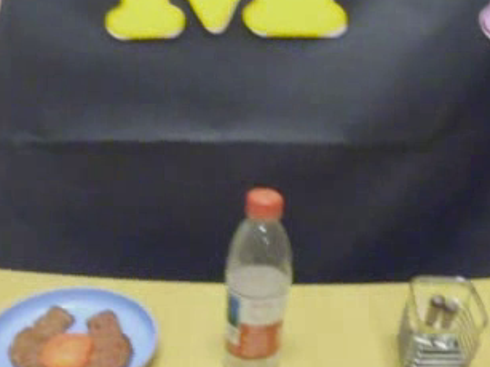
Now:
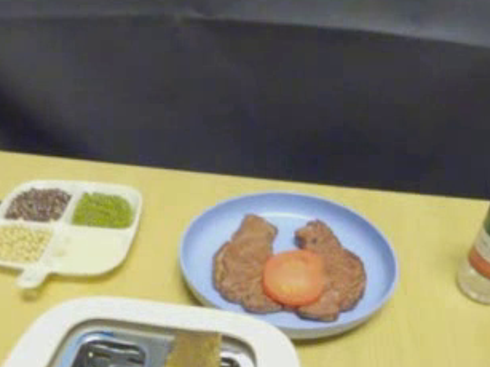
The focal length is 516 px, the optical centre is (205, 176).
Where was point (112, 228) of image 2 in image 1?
out of view
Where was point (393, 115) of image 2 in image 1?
[209, 211]
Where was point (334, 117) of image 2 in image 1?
[155, 217]
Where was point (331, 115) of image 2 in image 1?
[152, 215]
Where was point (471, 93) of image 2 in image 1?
[282, 184]
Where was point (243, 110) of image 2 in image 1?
[77, 215]
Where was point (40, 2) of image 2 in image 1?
out of view
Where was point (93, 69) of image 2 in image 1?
out of view
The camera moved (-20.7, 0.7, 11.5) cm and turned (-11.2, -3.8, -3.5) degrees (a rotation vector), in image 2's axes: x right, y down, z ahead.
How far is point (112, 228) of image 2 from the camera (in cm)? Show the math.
Match in image 1: out of view, so can't triangulate
Depth by eye ≈ 51.2 cm
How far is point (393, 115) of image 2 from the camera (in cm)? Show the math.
Match in image 1: (209, 211)
Lens distortion: too large to triangulate
Depth by eye ≈ 69.5 cm
